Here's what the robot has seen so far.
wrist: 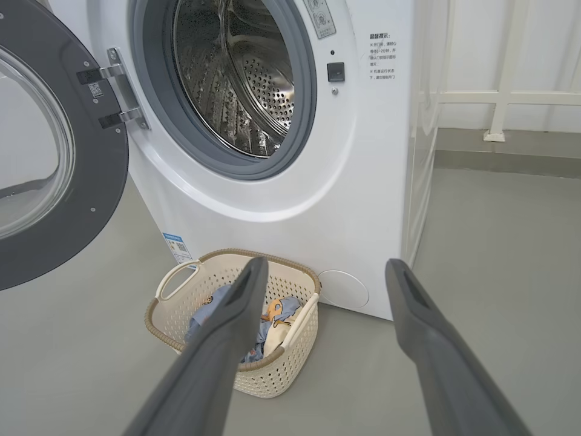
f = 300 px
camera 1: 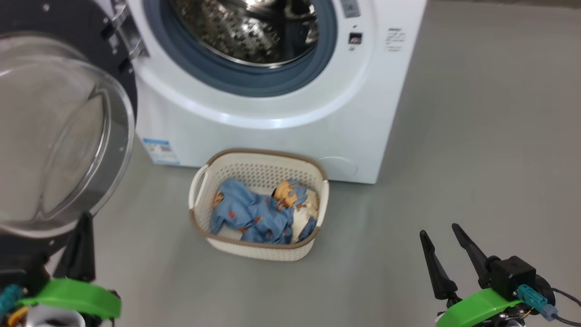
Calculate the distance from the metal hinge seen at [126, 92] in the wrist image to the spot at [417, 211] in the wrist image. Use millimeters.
Around 543 millimetres.
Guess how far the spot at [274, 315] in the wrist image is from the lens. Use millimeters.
Around 521 millimetres.
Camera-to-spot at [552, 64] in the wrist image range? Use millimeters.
Around 821 millimetres.
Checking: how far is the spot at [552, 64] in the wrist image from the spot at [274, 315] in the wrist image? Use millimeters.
Around 1077 millimetres.
